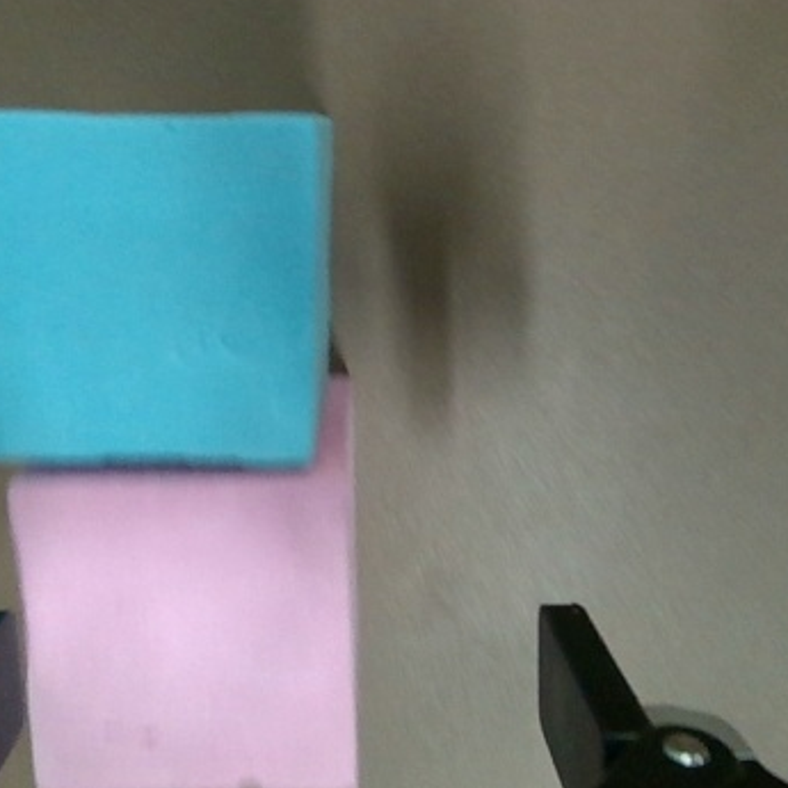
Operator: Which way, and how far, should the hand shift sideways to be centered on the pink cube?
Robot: 1.6 cm left.
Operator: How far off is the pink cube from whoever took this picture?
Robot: About 15.8 cm.
